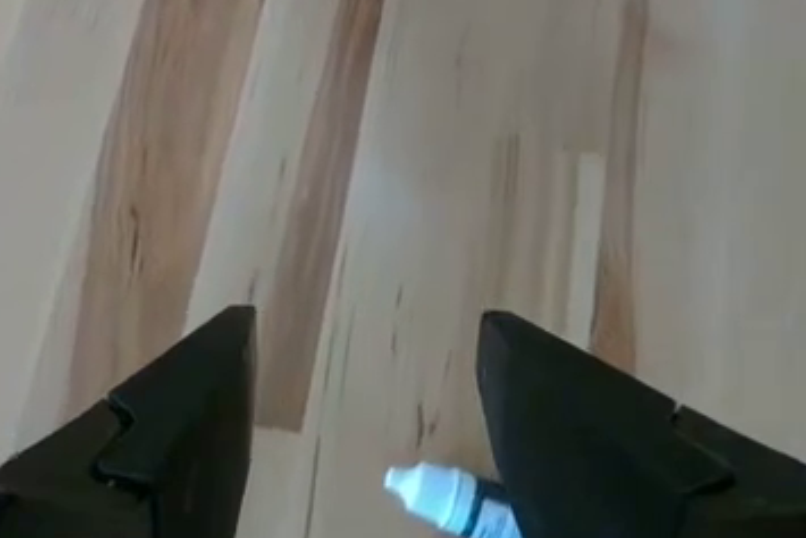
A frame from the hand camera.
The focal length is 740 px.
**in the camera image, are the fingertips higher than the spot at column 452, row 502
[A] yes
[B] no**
A

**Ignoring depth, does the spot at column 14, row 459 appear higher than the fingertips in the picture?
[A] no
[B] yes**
A

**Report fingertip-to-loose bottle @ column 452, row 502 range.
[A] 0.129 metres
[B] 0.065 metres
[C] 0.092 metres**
A

